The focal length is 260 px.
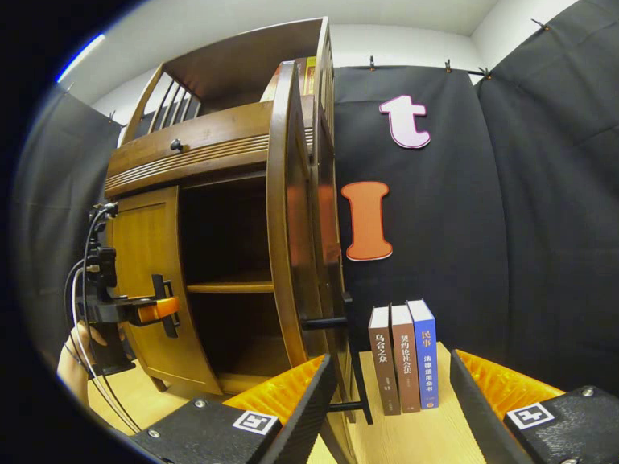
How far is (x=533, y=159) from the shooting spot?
63.0 centimetres

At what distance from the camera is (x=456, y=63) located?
0.89 meters

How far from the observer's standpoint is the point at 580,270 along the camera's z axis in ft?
1.44

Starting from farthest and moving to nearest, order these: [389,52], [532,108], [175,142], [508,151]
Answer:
[389,52] → [508,151] → [532,108] → [175,142]

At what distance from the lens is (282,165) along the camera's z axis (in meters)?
0.15

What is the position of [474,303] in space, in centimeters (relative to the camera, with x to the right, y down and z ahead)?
(63.5, 33.1, 82.6)

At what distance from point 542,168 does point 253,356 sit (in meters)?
1.22

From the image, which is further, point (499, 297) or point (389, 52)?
point (389, 52)

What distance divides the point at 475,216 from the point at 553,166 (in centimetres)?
39.1

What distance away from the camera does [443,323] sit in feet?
2.81

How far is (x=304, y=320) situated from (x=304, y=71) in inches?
28.80

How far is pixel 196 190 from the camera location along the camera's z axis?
0.52 metres

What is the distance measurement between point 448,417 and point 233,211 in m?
0.93

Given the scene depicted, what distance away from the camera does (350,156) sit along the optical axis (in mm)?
964

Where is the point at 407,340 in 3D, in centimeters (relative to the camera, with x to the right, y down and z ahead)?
(17.7, 24.1, 42.9)

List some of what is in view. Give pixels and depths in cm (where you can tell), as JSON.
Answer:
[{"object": "black cloth wall", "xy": [589, 220], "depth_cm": 40.5}, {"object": "light wooden floor", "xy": [396, 454]}]

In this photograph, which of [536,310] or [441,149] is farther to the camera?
[441,149]

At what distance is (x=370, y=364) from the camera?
723 mm
